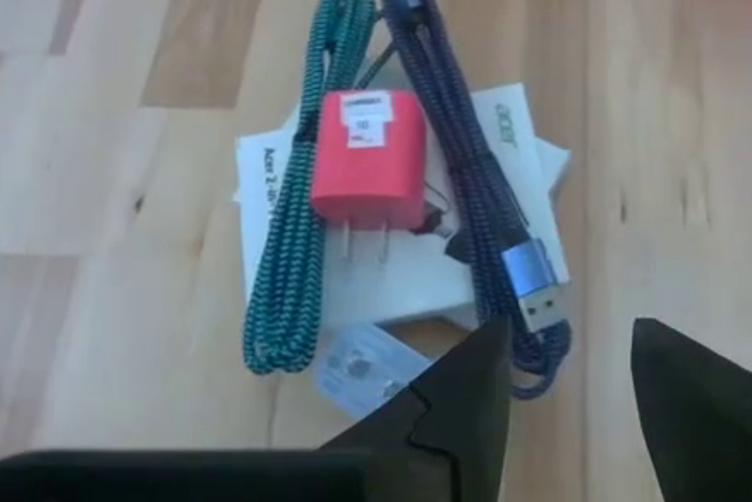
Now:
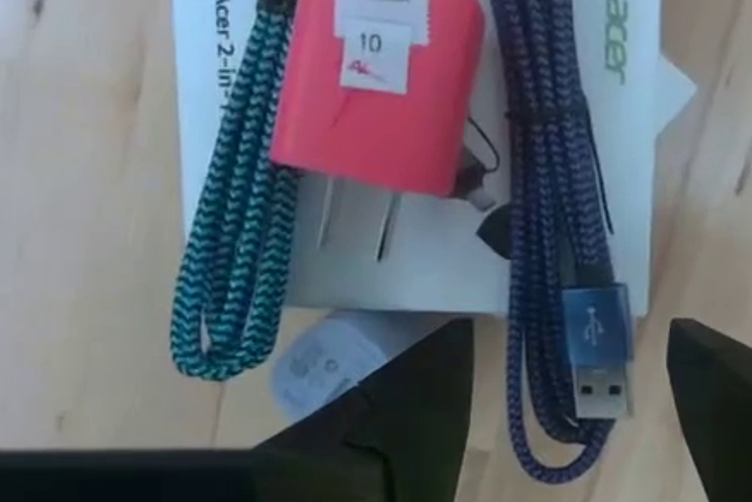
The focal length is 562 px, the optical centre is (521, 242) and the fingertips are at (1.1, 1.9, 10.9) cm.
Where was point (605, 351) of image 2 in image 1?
[536, 278]
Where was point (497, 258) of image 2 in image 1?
[461, 265]
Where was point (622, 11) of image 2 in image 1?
[506, 111]
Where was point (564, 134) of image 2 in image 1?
[482, 169]
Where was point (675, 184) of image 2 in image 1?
[579, 231]
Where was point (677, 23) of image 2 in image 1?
[543, 118]
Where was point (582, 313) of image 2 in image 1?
[517, 260]
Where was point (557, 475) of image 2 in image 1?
[529, 393]
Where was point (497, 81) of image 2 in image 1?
[440, 160]
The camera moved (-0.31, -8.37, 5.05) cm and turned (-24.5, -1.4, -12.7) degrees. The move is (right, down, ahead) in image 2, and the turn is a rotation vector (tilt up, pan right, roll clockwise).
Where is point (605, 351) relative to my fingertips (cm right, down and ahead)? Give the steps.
In image 1: (536, 278)
Lens distortion: small
Corrected for the turn = (536, 278) rotated by (24.5, 1.4, 12.7) degrees = (571, 35)
Disparity in y = 35 - 351 = -316 px
Pixels from centre = 35 - 242 = -207 px
Depth = (focal length * move down - pixels from centre * move ahead) / disparity = (562 * (-8.37) - (-207) * 5.05) / (-316) = (-4703.94 - (-1045.35)) / (-316) = -3658.59 / (-316) = 11.6 cm
Right of the camera = (x - centre x) * depth / focal length = (605 - 521) * 11.6 / 562 = 1.7 cm
Down from the camera = (y - centre y) * depth / focal length = (351 - 242) * 11.6 / 562 = 2.2 cm
From the fingertips = (right, down, depth) - fingertips = (1.7, 2.2, 11.6) - (1.1, 1.9, 10.9) = (0.6, 0.3, 0.7) cm
Would the fingertips close on that exact spot? yes
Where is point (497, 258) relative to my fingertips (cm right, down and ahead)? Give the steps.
In image 1: (461, 265)
Lens distortion: small
Corrected for the turn = (461, 265) rotated by (24.5, 1.4, 12.7) degrees = (495, 2)
Disparity in y = 2 - 258 = -256 px
Pixels from centre = 2 - 242 = -240 px
Depth = (focal length * move down - pixels from centre * move ahead) / disparity = (562 * (-8.37) - (-240) * 5.05) / (-256) = (-4703.94 - (-1212)) / (-256) = -3491.94 / (-256) = 13.6 cm
Right of the camera = (x - centre x) * depth / focal length = (497 - 521) * 13.6 / 562 = -0.6 cm
Down from the camera = (y - centre y) * depth / focal length = (258 - 242) * 13.6 / 562 = 0.4 cm
From the fingertips = (right, down, depth) - fingertips = (-0.6, 0.4, 13.6) - (1.1, 1.9, 10.9) = (-1.7, -1.5, 2.7) cm
Would the fingertips close on that exact spot? no
